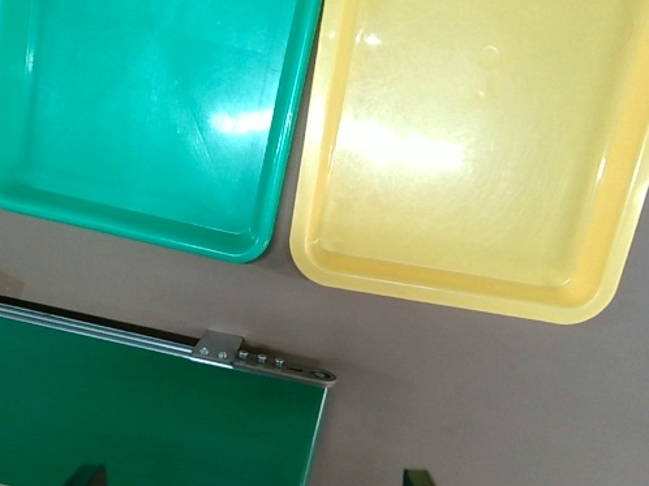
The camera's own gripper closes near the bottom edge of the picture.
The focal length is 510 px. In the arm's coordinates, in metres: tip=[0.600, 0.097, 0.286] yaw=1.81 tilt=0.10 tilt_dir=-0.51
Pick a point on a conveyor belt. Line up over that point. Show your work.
Conveyor belt: at (94, 425)
Going straight down, the gripper lands at: (300, 302)
Offset right in the picture ≈ -0.167 m
Offset up in the picture ≈ -0.089 m
Picture right, in the arm's axes = (cos(yaw), sin(yaw)) = (cos(1.81), sin(1.81)) = (-0.237, 0.972)
Picture up, in the arm's axes = (-sin(yaw), cos(yaw)) = (-0.972, -0.237)
Move = offset right * picture right + offset up * picture up = -0.167 * (-0.237, 0.972) + (-0.089) * (-0.972, -0.237) = (0.126, -0.141) m
Goal = tip + move = (0.600, 0.097) + (0.126, -0.141) = (0.726, -0.044) m
Distance to move = sqrt(0.126^2 + (-0.141)^2) = 0.189 m
Lined up to begin with (within 0.02 m)? 0.189 >= 0.02, so no
